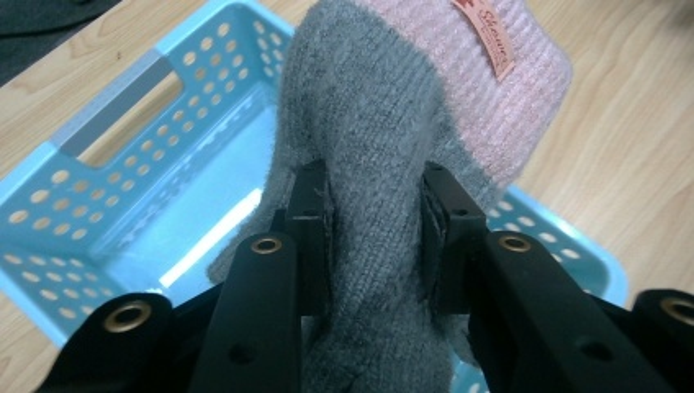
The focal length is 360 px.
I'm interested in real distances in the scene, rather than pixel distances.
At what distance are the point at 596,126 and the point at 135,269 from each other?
1.280 ft

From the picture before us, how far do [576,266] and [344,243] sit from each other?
180 millimetres

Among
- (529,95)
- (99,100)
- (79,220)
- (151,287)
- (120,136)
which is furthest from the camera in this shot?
(120,136)

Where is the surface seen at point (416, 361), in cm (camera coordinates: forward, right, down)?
(8.7, 1.7, 4.0)

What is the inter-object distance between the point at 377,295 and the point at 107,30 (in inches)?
14.21

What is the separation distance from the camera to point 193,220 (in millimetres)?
272

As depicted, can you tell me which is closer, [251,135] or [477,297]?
[477,297]

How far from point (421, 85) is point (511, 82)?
1.54 inches

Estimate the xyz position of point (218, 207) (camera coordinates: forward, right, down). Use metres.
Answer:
(0.276, -0.100, 0.008)

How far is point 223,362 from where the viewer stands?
48mm

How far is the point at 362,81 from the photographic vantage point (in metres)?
0.094

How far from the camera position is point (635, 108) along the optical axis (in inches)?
12.19

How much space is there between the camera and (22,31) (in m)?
1.015

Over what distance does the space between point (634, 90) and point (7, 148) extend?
53.0 cm

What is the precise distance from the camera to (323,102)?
9.8 centimetres

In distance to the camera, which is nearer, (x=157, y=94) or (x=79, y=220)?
(x=79, y=220)

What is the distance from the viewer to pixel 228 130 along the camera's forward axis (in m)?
0.292

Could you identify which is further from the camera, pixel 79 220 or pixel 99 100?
pixel 79 220

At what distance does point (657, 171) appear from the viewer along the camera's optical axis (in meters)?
0.294

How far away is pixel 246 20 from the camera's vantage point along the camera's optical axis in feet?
0.781

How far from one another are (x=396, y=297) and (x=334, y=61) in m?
0.064

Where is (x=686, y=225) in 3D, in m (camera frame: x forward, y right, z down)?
(0.282, 0.271, 0.023)

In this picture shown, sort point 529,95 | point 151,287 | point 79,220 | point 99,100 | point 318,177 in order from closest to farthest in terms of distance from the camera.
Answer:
1. point 318,177
2. point 529,95
3. point 99,100
4. point 79,220
5. point 151,287
